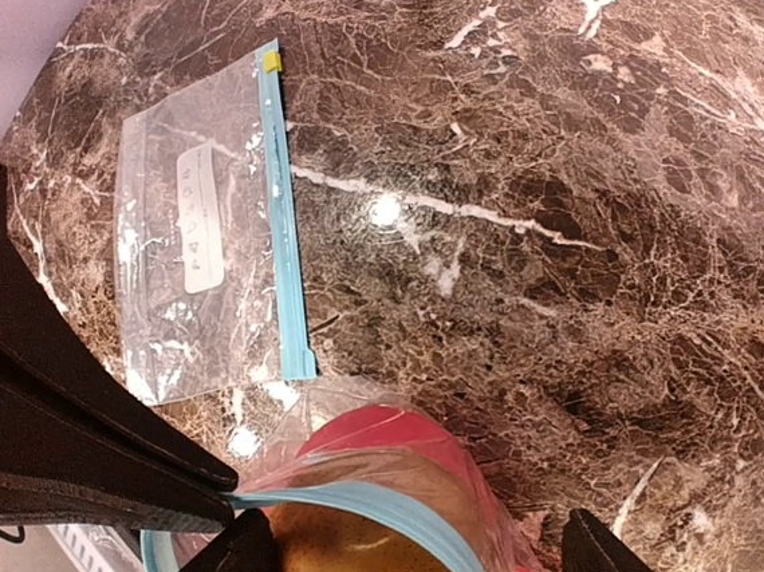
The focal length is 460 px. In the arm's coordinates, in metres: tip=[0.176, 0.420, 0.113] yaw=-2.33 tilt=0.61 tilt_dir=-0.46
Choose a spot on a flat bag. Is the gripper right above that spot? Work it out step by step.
Flat bag: pixel (203, 277)
Where the gripper would land: (418, 537)
Error right in the picture ≈ -0.141 m
Error up in the picture ≈ 0.085 m
Picture right, in the arm's axes = (cos(yaw), sin(yaw)) = (cos(-2.33), sin(-2.33)) = (-0.688, -0.725)
Picture up, in the arm's axes = (-sin(yaw), cos(yaw)) = (0.725, -0.688)
Move = error right × picture right + error up × picture up = -0.141 × (-0.688, -0.725) + 0.085 × (0.725, -0.688) = (0.159, 0.044) m
Target = tip + move = (0.176, 0.420) + (0.159, 0.044) = (0.335, 0.464) m
Length of the move = √(0.159² + 0.044²) = 0.165 m
Lined up (within 0.02 m)? 0.165 ≥ 0.02, so no
